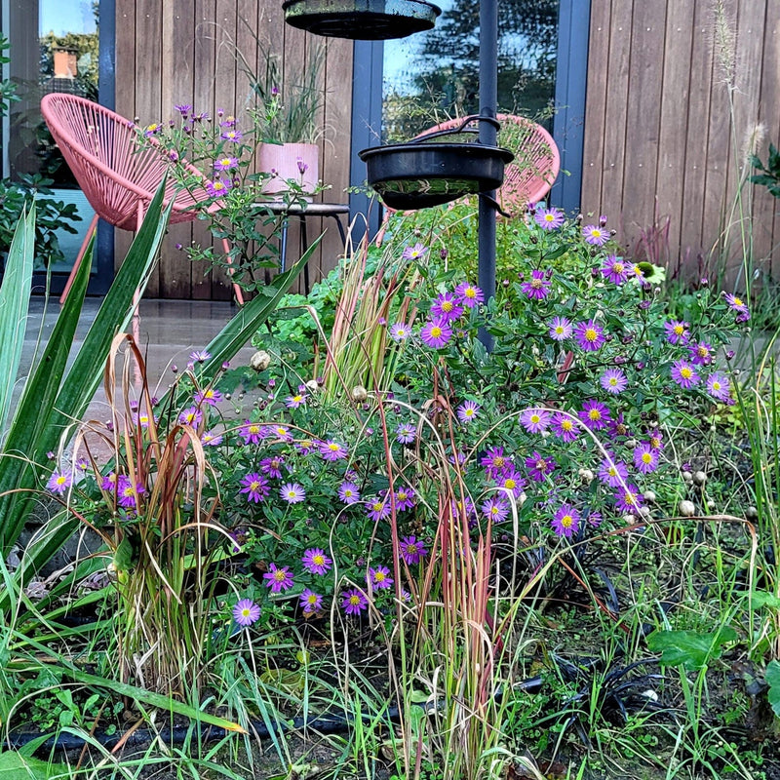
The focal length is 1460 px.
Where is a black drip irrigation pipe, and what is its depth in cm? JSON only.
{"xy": [212, 731], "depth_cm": 253.6}
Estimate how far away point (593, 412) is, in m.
2.705
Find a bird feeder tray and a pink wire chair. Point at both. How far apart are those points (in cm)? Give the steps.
Bird feeder tray: pixel (435, 168), depth ≈ 276.5 cm
Pink wire chair: pixel (115, 169), depth ≈ 520.7 cm
Difference across the image ≈ 112.4 cm
Depth difference = 520.7 − 276.5 = 244.2 cm
Distance = √(difference across the image² + depth difference²) = √(112.4² + 244.2²) = 268.8 cm
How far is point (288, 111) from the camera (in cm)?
542.9
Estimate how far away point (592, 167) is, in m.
6.013
